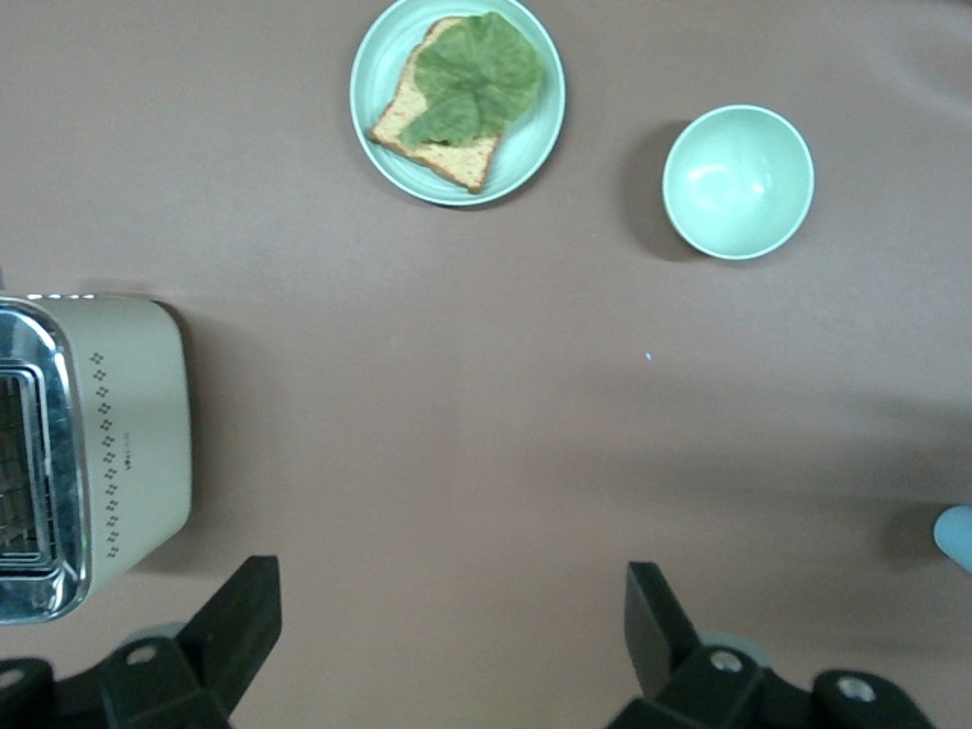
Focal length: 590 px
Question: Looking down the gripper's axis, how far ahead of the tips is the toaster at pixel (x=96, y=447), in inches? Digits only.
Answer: 11.3

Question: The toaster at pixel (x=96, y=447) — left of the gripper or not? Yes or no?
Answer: Yes

